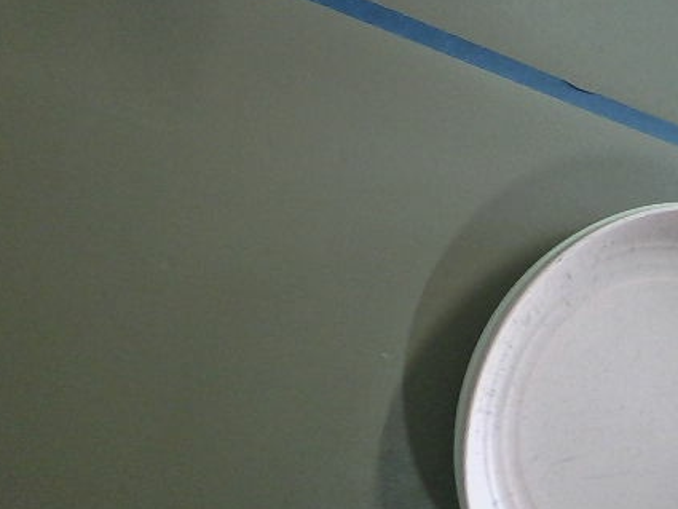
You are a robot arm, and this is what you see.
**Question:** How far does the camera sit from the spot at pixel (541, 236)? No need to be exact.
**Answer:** Approx. 36 cm.

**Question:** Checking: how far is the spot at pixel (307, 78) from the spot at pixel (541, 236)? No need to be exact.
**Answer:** Approx. 14 cm.

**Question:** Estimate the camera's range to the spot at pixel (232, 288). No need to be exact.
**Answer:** Approx. 33 cm.

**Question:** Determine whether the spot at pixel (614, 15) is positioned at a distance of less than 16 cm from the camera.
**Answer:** No.

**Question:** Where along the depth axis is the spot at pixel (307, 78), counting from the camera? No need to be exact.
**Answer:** Approx. 33 cm.

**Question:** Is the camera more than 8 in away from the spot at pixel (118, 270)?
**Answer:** Yes.

